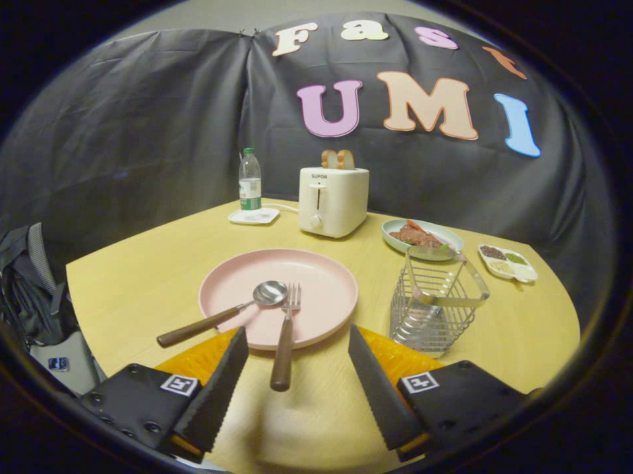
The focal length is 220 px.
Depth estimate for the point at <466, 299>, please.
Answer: Its depth is about 5.3 inches.
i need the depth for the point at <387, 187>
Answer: 29.8 inches or so.
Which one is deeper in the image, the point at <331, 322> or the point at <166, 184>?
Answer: That's the point at <166, 184>.
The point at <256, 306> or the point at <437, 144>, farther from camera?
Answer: the point at <437, 144>
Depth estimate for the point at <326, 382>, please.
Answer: Its depth is about 6.1 inches.
